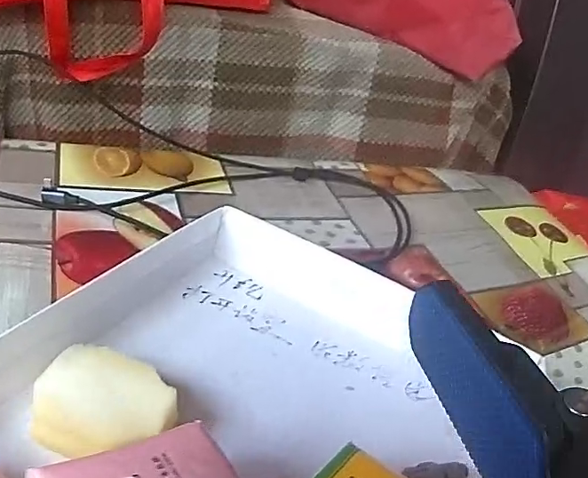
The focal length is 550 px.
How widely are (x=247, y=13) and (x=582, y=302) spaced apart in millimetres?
488

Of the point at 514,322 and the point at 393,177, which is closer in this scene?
the point at 514,322

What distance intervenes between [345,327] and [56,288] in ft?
0.61

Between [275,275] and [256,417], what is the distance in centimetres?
11.6

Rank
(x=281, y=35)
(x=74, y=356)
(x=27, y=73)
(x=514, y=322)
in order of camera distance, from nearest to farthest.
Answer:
(x=74, y=356) < (x=514, y=322) < (x=27, y=73) < (x=281, y=35)

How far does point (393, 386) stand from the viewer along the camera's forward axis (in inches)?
12.75

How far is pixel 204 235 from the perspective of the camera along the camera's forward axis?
0.36 meters

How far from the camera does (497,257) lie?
499mm

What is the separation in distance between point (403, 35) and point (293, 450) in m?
0.52

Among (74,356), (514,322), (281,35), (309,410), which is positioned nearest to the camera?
(74,356)

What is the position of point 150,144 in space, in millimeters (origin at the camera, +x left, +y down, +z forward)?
(165, -109, 611)

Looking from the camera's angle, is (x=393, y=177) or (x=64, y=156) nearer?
(x=64, y=156)

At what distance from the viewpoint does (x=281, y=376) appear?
0.31 m

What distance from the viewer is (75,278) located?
334mm

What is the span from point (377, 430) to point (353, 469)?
8.4 cm

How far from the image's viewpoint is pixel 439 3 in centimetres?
60.2

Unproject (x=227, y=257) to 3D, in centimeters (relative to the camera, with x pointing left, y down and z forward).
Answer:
(4.6, 1.3, 38.0)

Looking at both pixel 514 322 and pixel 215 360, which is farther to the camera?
pixel 514 322

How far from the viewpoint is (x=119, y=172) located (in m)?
0.45

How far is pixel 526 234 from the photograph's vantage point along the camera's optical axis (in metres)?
0.55

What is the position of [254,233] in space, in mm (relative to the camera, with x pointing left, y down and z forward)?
(27, -4, 369)

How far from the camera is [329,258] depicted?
356 mm

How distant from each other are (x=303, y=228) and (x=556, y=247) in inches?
11.18
